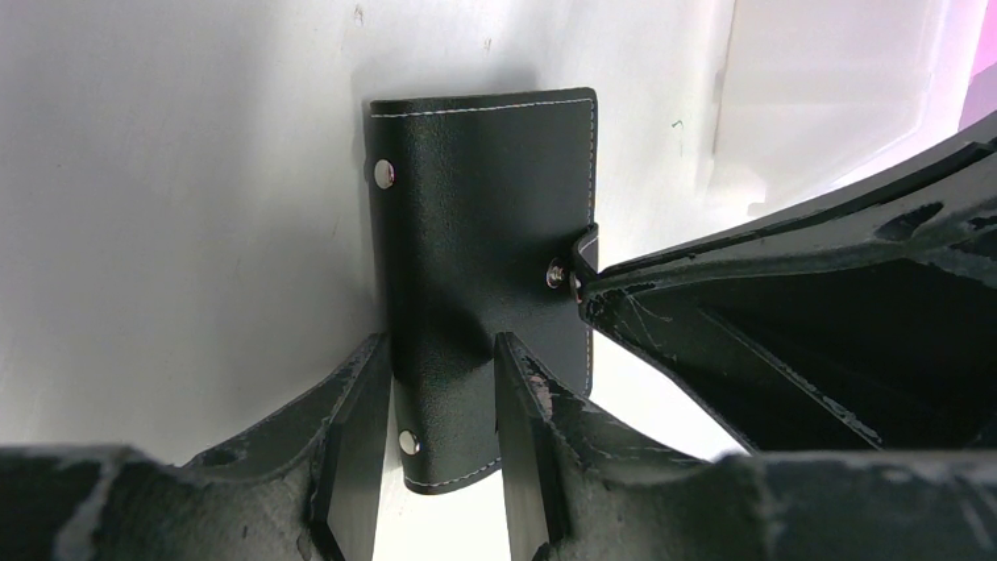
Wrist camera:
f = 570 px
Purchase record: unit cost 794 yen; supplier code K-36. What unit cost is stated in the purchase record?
794 yen

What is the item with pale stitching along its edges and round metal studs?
A black leather-look wallet or card holder

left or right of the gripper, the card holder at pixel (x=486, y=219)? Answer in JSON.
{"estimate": "right"}

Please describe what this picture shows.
A black, stitched leather-look case with metal studs lies on a pale surface, with dark gripper jaws in the foreground and another dark object reaching in from the right.

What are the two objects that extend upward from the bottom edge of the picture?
They are the dark fingers of a gripper.

